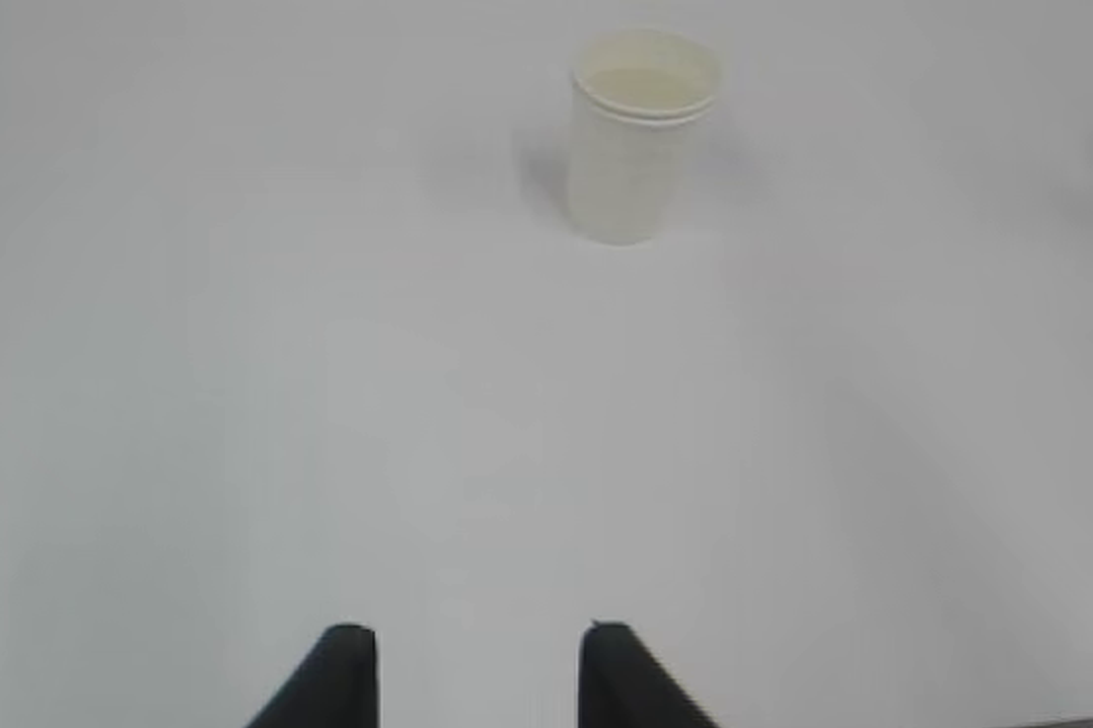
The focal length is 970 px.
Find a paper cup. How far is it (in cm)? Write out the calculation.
Pixel: (644, 83)
Endpoints: (572, 110), (679, 155)
Span in pixels = √((679 - 572)² + (155 - 110)²) = 116 px
True span ≈ 5.6 cm
Distance = focal length · true span / span in pixels = 970 · 5.6 / 116 = 46.8 cm
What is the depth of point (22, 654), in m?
0.354
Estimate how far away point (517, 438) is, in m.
0.427
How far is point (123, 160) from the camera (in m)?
0.527
